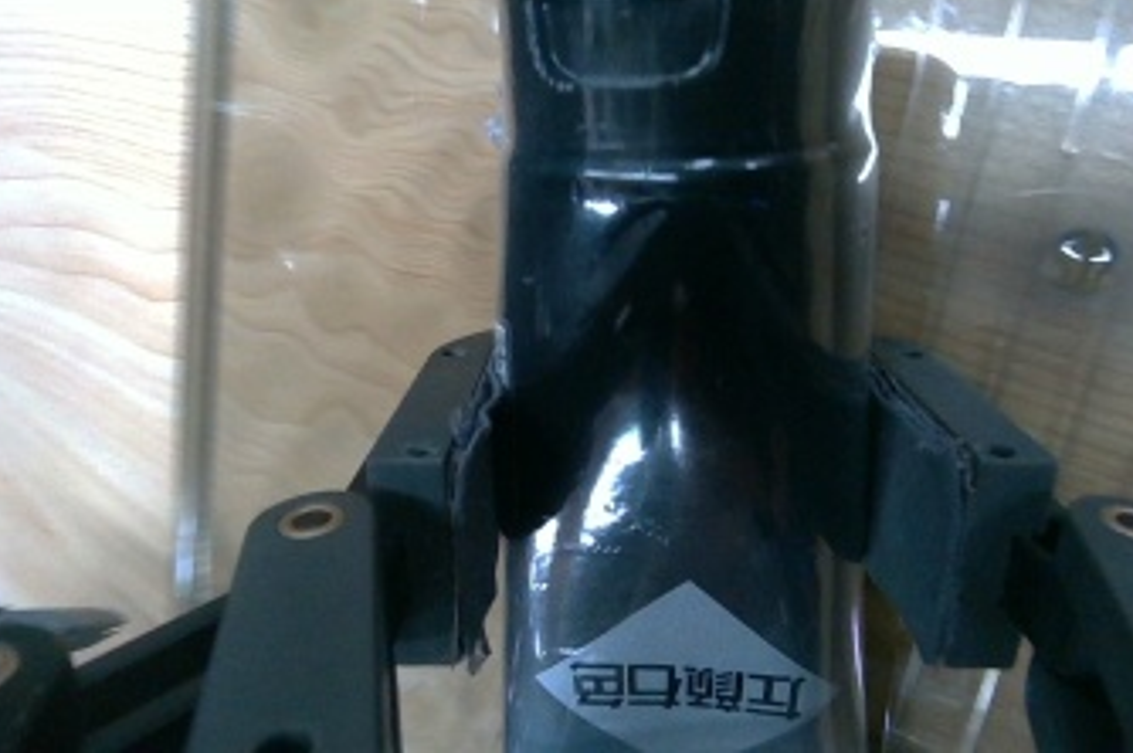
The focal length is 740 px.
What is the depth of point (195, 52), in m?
0.19
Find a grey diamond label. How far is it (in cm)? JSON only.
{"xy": [676, 680], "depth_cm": 8.0}
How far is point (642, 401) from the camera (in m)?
0.08
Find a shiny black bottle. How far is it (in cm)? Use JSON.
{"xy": [693, 167], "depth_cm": 7.2}
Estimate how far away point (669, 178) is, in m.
0.07
